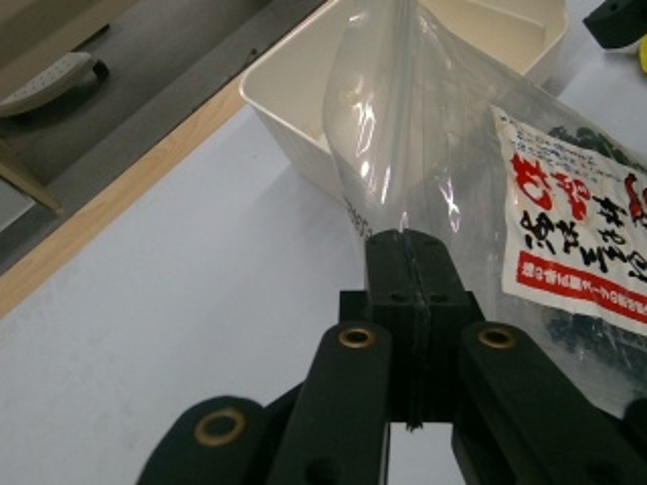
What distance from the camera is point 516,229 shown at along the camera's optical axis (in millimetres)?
170

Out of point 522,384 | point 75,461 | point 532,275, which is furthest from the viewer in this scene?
point 75,461

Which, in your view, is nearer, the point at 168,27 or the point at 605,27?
the point at 605,27

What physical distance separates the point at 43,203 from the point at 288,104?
1286mm

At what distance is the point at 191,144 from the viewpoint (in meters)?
0.468

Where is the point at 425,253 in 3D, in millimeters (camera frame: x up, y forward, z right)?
(-3, 100, 24)

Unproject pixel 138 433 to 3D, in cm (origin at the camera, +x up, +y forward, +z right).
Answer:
(-13.0, 30.6, -12.5)

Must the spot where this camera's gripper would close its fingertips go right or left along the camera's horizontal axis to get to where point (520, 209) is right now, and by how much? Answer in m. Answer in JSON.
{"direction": "right", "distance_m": 0.063}

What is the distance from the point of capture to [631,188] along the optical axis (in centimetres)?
20.8

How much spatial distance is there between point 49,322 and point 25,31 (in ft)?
3.585

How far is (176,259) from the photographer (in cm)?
37.3

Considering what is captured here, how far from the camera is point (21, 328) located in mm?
382

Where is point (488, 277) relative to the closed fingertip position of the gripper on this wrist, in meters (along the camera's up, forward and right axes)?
(-0.006, 0.048, 0.044)

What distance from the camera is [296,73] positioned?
0.345 m

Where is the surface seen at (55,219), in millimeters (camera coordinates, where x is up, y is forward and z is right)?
(71, 1392, -811)

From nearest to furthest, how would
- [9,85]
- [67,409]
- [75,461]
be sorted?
[75,461] → [67,409] → [9,85]

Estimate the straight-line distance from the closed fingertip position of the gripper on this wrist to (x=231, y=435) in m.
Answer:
0.066

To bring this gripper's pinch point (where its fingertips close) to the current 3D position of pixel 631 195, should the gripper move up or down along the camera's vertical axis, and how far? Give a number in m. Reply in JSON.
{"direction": "up", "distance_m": 0.031}

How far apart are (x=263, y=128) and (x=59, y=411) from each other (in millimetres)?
284

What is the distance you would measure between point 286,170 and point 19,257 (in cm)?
130.0

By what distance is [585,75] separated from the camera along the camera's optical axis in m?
0.350

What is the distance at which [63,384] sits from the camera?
13.52 inches

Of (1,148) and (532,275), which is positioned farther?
(1,148)

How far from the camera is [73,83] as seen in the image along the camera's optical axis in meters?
1.631

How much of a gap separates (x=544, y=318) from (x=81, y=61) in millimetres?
1862

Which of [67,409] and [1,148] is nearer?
[67,409]

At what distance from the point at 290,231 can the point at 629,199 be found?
233mm
